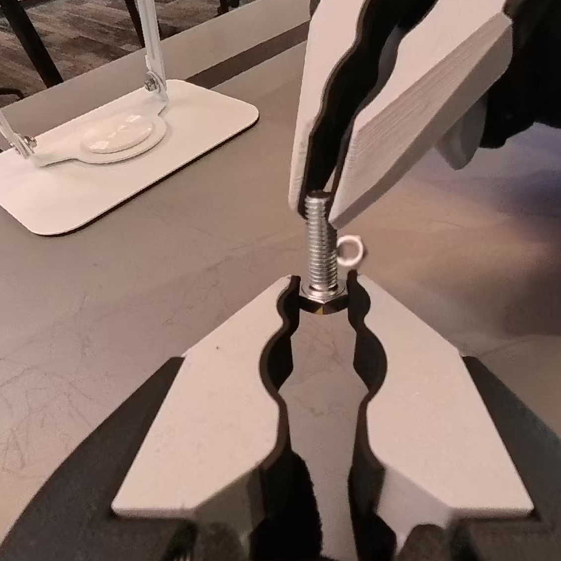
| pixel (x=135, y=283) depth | 0.274 m |
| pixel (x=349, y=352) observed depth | 0.207 m |
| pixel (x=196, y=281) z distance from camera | 0.265 m |
